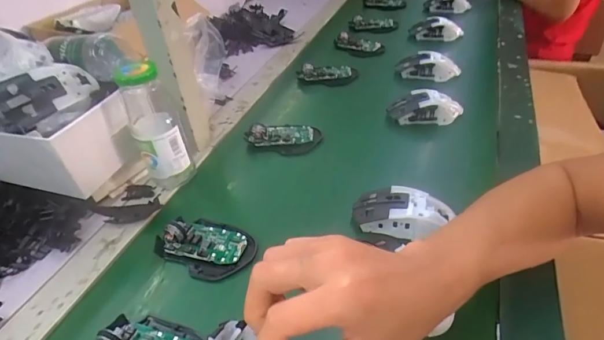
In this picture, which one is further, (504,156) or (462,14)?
(462,14)

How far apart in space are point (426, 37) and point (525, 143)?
34.0 centimetres

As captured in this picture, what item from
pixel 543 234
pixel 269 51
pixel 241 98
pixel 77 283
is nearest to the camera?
pixel 543 234

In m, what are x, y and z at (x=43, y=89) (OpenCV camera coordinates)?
(-0.280, -0.088, 0.418)

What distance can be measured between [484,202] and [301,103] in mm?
403

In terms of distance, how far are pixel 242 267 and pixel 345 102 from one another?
0.37m

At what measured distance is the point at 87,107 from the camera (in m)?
0.45

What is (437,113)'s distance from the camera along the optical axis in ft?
1.95

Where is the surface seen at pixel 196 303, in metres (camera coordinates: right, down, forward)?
(-0.105, 0.134, 0.385)

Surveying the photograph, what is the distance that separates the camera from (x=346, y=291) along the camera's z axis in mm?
212

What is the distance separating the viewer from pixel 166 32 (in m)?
0.47

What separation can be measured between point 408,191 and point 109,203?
15.10 inches

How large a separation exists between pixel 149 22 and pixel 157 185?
20.9cm

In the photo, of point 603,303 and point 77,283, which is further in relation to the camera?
point 603,303

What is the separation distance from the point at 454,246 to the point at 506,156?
1.282ft

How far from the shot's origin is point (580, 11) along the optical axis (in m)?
1.06

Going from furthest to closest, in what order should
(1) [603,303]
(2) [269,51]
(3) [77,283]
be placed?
(2) [269,51]
(1) [603,303]
(3) [77,283]

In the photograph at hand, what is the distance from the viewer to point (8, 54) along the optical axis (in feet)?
1.46

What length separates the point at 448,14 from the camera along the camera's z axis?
37.66 inches

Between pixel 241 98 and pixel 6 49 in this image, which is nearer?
pixel 6 49

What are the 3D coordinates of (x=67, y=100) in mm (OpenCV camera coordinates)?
(-265, -79, 435)

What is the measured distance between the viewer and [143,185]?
0.52 metres

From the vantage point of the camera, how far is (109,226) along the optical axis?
474mm
